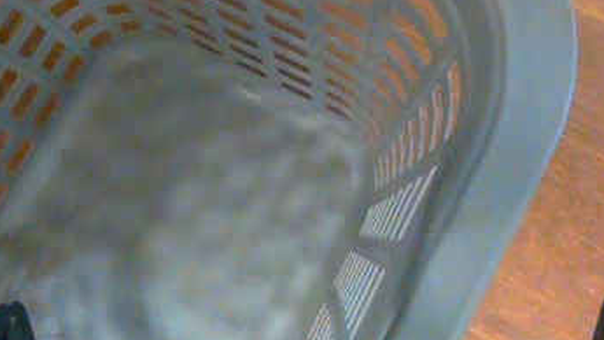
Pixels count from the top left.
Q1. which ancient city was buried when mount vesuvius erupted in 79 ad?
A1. pompeii

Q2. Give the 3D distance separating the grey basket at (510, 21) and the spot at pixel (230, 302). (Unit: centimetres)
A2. About 30.0 cm, straight-line.

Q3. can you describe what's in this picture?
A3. a close view into a grey-blue plastic basket with a blurry, mottled grey mass inside, sitting on a brownish-orange surface.

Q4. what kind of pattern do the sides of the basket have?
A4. rows of long slots

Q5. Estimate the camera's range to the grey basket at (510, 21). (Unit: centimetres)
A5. Its depth is about 14.0 cm.

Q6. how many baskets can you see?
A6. one

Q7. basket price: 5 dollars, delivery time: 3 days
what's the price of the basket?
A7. 5 dollars

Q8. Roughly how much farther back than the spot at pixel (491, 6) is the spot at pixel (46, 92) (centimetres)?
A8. I'd say 25.6 cm.

